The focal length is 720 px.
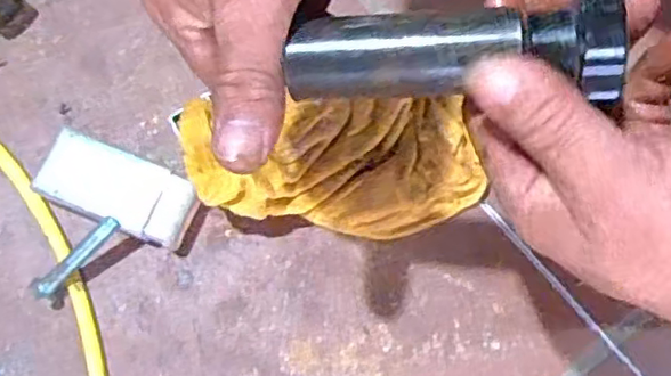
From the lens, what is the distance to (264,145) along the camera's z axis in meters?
0.240

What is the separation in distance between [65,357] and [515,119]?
31.0 cm

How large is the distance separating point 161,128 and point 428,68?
9.81 inches

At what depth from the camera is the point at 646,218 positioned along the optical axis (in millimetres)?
207

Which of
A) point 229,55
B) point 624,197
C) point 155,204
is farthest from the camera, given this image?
point 155,204

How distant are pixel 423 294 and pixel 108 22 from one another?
10.61 inches

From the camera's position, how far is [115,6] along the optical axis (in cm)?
47.3

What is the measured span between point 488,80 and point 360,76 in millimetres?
47

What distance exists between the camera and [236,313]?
0.425 meters

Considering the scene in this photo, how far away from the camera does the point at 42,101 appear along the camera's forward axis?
45.4 centimetres

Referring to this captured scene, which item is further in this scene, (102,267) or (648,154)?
(102,267)

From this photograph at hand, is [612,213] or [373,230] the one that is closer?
[612,213]

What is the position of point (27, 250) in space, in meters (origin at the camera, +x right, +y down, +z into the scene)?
(-0.185, 0.037, 0.430)

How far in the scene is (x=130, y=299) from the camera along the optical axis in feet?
1.395

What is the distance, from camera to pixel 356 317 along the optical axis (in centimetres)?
42.4

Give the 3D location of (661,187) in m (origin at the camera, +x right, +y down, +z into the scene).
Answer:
(0.095, 0.000, 0.208)

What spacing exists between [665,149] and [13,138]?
0.379 metres

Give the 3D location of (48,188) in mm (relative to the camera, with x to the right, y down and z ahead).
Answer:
(-166, 0, 415)

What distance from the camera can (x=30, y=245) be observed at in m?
0.431

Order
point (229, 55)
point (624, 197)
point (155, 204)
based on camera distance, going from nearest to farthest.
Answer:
1. point (624, 197)
2. point (229, 55)
3. point (155, 204)

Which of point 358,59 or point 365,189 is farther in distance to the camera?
point 365,189

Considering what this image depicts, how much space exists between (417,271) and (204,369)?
0.451ft

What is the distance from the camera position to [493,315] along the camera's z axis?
0.423m
